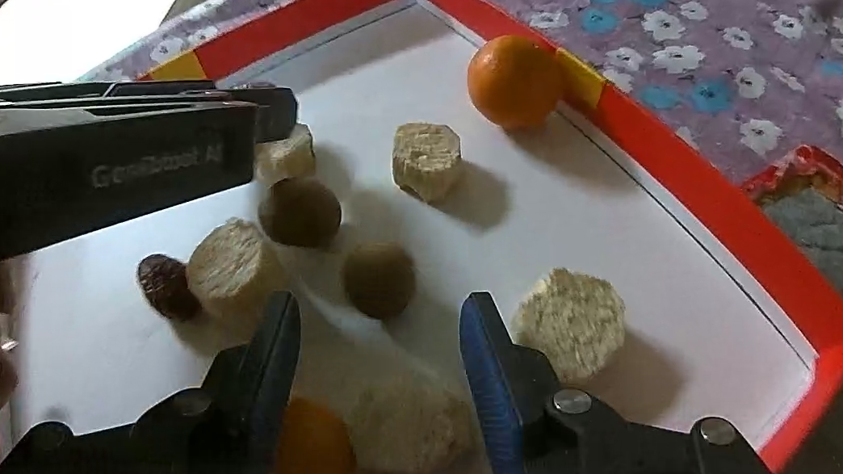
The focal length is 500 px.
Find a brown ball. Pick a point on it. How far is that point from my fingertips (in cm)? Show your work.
Where the fingertips would meet: at (376, 318), depth ≈ 12.9 cm
Brown ball: at (378, 276), depth ≈ 13.4 cm
Forward = object depth - fingertip depth = 13.4 - 12.9 = 0.5 cm
Right of the fingertips ≈ 0.0 cm
Down from the fingertips ≈ -1.1 cm
Straight-line distance = sqrt(forward^2 + right^2 + down^2) = sqrt(0.5^2 + 0.0^2 + (-1.1)^2) = 1.2 cm
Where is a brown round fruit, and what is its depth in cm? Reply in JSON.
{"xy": [163, 279], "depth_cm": 15.3}
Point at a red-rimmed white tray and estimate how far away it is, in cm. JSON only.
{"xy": [737, 331], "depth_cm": 11.6}
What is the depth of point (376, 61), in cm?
23.1
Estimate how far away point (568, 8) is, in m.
0.240
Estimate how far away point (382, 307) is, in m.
0.137
